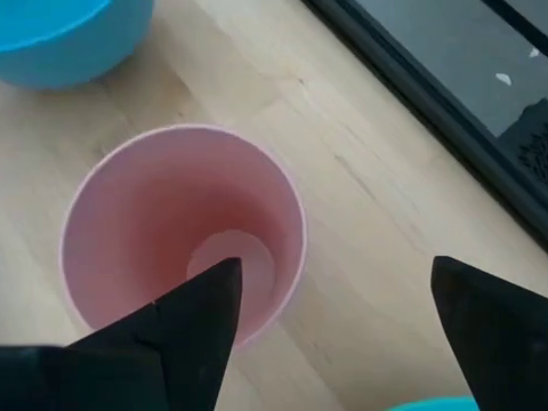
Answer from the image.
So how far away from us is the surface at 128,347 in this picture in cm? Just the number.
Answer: 5.8
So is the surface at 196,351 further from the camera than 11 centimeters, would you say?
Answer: no
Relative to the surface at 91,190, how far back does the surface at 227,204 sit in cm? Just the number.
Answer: 6.7
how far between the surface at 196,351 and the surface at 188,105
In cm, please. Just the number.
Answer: 21.5
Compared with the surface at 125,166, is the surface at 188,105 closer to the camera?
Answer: no
